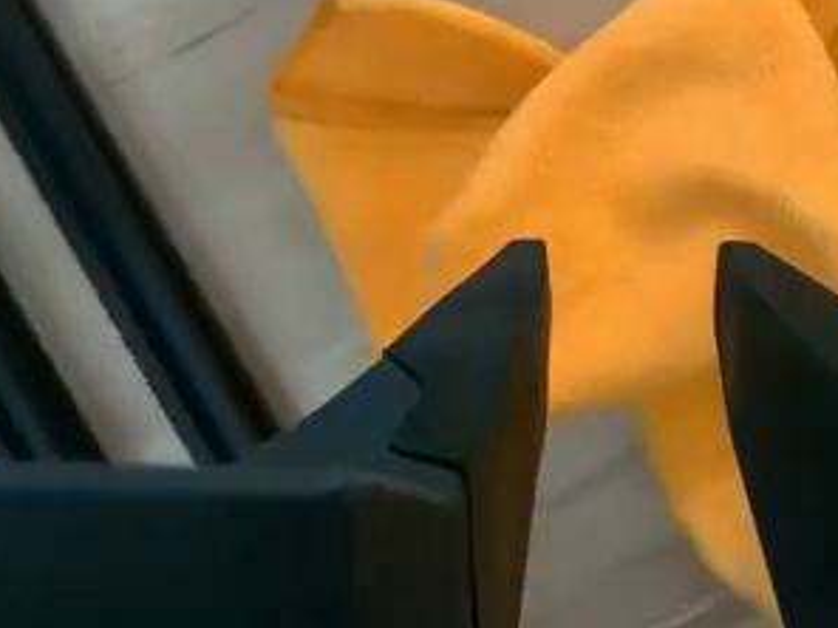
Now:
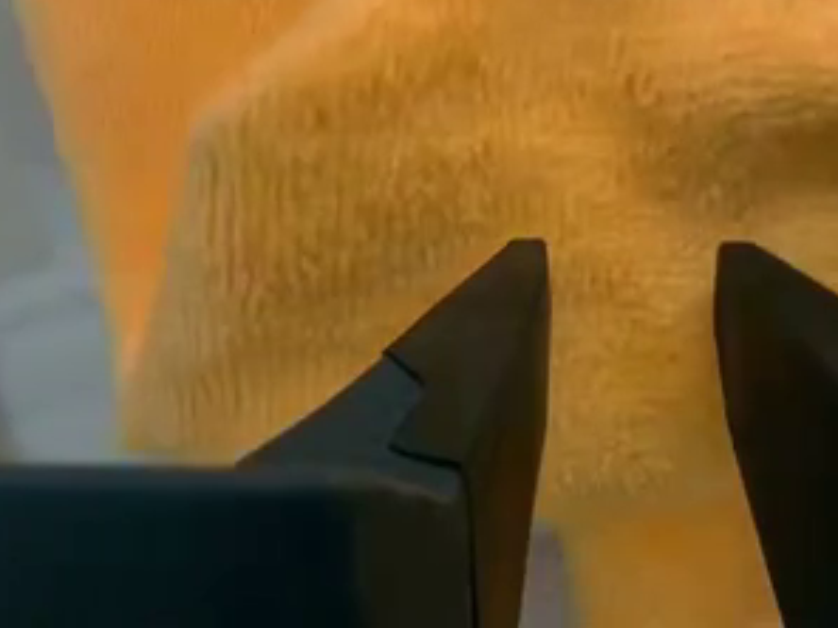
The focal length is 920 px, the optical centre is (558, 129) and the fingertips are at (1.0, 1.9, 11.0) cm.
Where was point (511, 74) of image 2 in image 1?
[559, 192]
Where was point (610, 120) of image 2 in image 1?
[606, 208]
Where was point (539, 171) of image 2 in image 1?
[579, 238]
